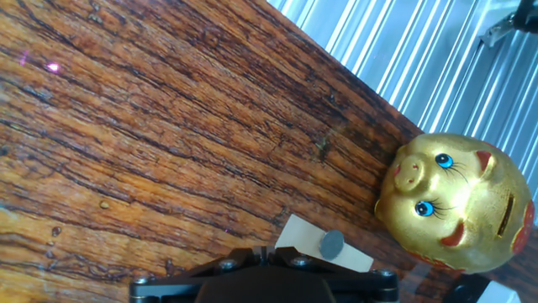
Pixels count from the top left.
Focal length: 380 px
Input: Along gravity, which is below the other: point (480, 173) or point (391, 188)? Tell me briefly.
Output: The one that's lower is point (391, 188).
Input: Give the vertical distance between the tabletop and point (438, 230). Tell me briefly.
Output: Relative to the tabletop, the height of point (438, 230) is 89 millimeters.
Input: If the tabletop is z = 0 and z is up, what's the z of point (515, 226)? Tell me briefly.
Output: Point (515, 226) is 122 millimeters above the tabletop.
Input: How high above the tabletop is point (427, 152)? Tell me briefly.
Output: Relative to the tabletop, the height of point (427, 152) is 63 millimeters.
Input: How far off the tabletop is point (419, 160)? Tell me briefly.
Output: Relative to the tabletop, the height of point (419, 160) is 67 millimeters.
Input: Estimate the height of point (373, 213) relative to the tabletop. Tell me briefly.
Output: Measured up from the tabletop, point (373, 213) is at 0 millimeters.
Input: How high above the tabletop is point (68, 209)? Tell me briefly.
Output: Relative to the tabletop, the height of point (68, 209) is 0 millimeters.
